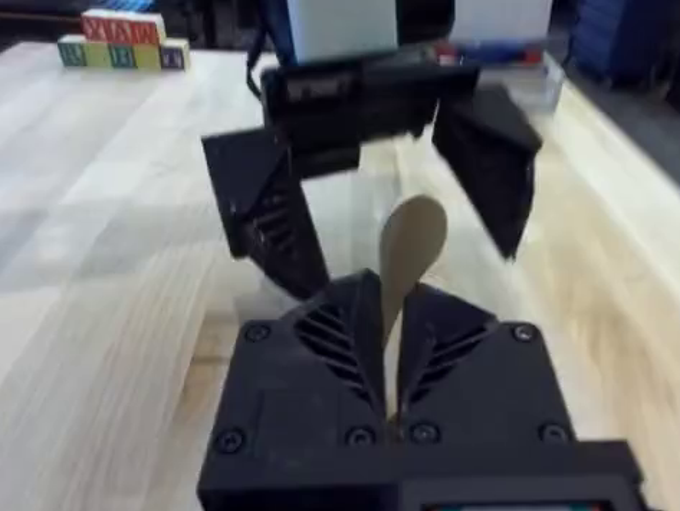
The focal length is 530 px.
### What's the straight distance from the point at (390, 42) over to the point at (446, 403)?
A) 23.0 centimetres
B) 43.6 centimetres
A) 23.0 centimetres

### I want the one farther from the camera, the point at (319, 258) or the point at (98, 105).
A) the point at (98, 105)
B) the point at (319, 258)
A) the point at (98, 105)

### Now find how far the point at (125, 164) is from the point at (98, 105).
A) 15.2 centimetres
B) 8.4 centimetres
A) 15.2 centimetres

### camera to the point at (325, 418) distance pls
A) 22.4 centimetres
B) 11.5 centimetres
B) 11.5 centimetres

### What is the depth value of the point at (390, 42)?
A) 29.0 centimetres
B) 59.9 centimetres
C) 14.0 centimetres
A) 29.0 centimetres

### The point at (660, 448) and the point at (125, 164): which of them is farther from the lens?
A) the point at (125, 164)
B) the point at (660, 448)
A) the point at (125, 164)

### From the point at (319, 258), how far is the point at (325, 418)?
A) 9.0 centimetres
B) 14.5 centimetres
B) 14.5 centimetres

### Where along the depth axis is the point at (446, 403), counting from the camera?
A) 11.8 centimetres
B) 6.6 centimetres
A) 11.8 centimetres

